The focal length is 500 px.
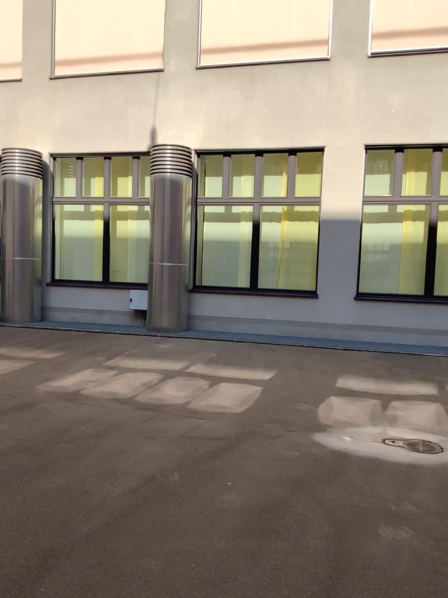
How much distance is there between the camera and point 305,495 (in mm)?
3229

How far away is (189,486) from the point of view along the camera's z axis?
330 cm

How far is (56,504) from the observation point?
294 centimetres

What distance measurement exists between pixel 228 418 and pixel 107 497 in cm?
189

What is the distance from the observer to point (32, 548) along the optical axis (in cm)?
246

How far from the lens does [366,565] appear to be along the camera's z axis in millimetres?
2457

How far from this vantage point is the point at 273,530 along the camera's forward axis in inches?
109

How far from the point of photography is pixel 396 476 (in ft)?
11.9

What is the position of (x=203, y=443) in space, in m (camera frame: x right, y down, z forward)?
(-0.18, 1.21, 4.10)

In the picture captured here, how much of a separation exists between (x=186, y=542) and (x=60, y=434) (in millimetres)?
1888

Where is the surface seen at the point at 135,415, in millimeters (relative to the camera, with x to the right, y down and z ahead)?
(-847, 1120, 4684)

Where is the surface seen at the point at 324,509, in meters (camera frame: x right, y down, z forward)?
(0.61, 1.30, 3.04)

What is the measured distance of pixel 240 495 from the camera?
3.19 metres

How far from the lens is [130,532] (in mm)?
2668
